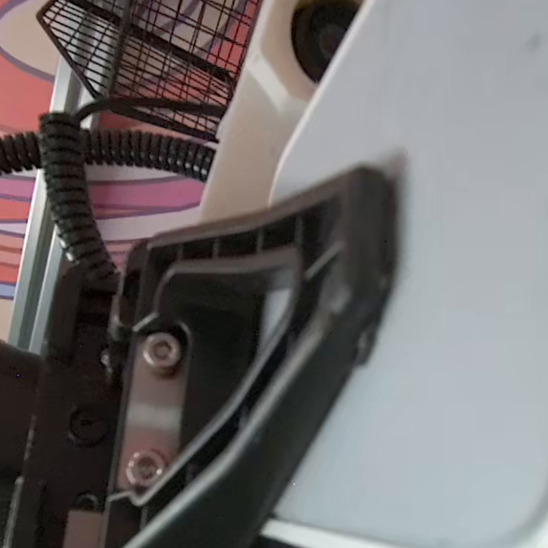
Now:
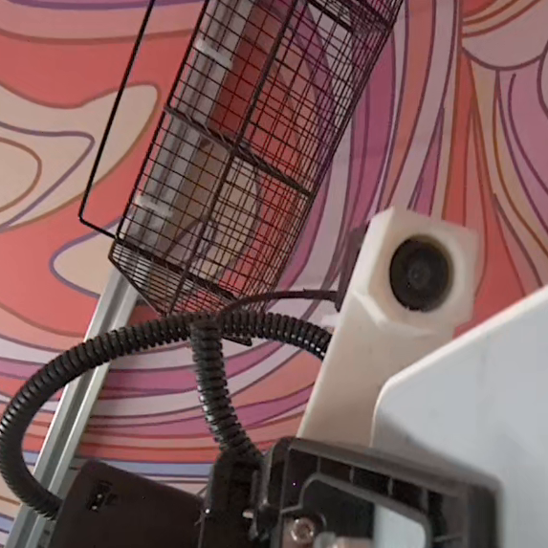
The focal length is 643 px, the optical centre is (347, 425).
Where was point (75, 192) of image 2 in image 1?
out of view
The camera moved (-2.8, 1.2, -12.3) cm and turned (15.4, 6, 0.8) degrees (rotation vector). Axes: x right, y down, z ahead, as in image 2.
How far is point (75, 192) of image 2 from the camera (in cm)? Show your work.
In image 1: out of view, so can't triangulate
Depth ≈ 58.0 cm
